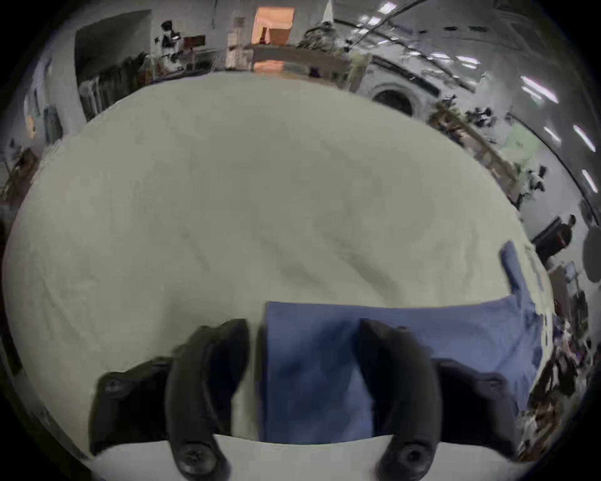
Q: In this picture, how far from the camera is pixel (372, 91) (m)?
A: 0.911 m
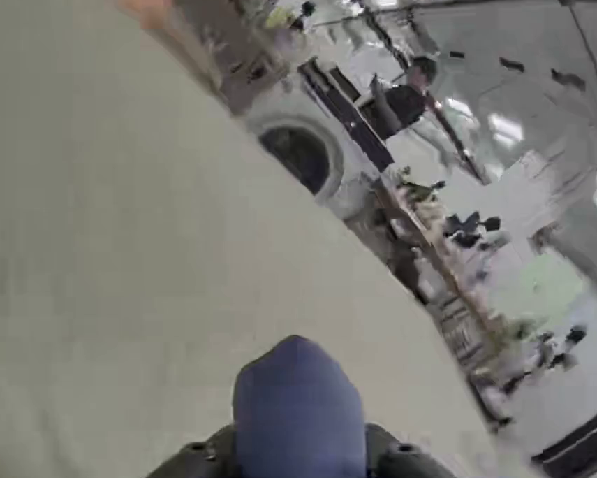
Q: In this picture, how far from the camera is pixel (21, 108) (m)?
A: 0.307 m
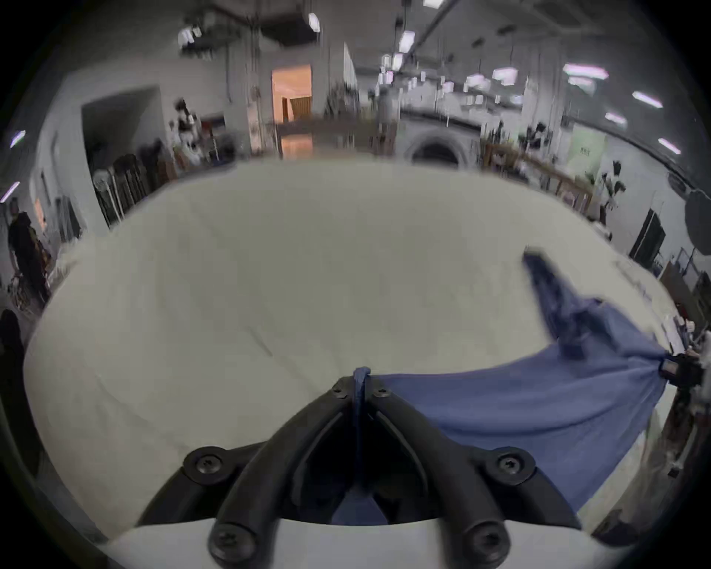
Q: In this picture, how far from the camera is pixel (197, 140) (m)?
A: 2.251 m
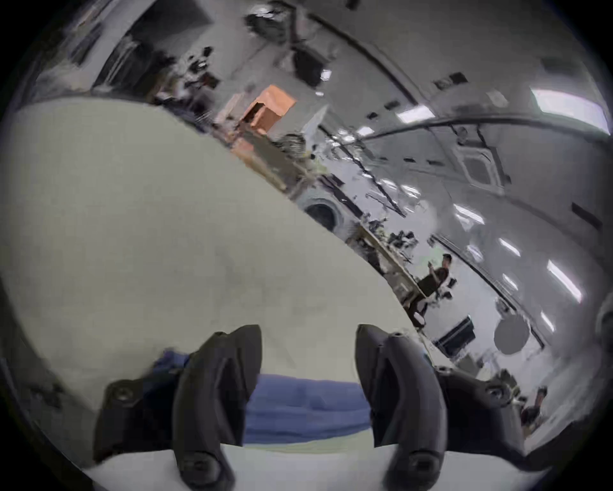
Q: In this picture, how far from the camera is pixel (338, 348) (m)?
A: 0.374 m
